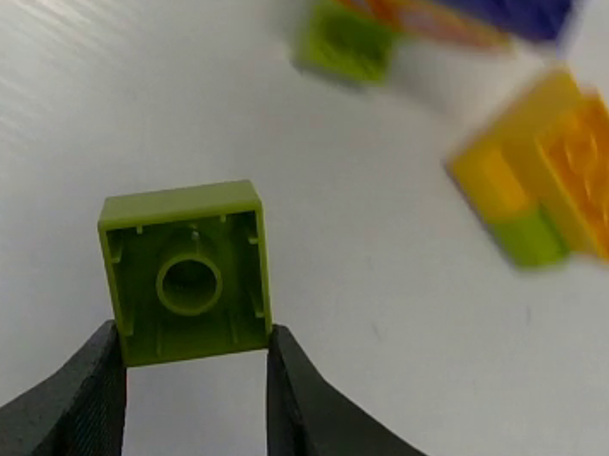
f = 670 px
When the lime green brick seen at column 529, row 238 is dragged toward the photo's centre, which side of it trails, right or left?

right

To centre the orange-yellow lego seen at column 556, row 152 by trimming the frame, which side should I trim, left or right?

left

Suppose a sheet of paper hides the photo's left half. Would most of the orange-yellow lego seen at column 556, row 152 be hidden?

no

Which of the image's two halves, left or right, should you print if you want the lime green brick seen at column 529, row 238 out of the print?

left

